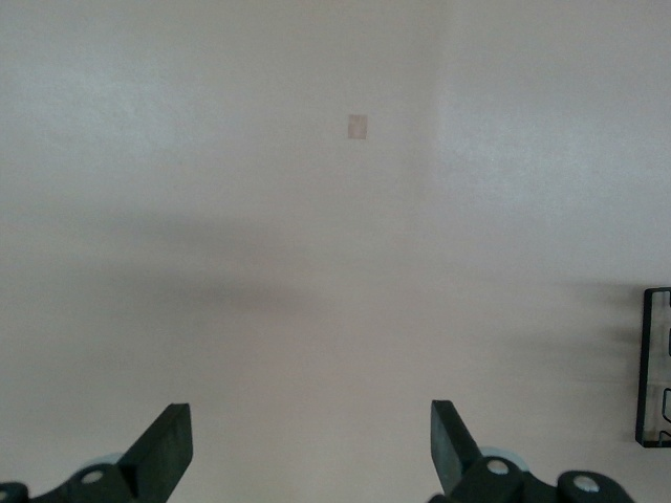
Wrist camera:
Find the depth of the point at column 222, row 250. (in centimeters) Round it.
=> 55
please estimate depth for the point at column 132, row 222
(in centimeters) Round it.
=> 55
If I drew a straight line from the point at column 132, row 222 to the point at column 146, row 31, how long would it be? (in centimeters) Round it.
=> 24
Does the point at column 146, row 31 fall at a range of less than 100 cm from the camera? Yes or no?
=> Yes
